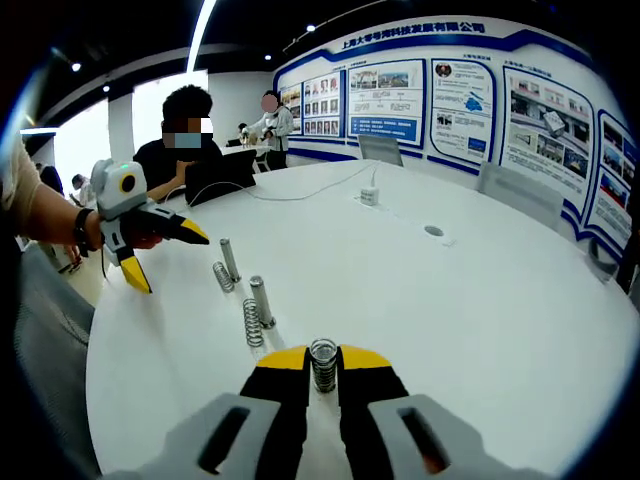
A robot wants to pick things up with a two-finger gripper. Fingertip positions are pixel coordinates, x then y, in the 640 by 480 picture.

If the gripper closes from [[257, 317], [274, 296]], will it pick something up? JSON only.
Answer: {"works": true}

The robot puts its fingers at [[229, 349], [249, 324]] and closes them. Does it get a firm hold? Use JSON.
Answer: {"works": false, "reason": "misses"}

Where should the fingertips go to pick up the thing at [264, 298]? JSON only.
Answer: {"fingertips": [[250, 297], [277, 312]]}

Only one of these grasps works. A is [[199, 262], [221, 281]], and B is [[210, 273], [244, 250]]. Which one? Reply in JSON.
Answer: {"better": "B", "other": "misses"}

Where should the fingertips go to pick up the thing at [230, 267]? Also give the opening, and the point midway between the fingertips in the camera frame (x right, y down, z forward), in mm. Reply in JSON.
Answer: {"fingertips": [[210, 271], [240, 249]], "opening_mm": 53, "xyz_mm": [-120, 16, 238]}

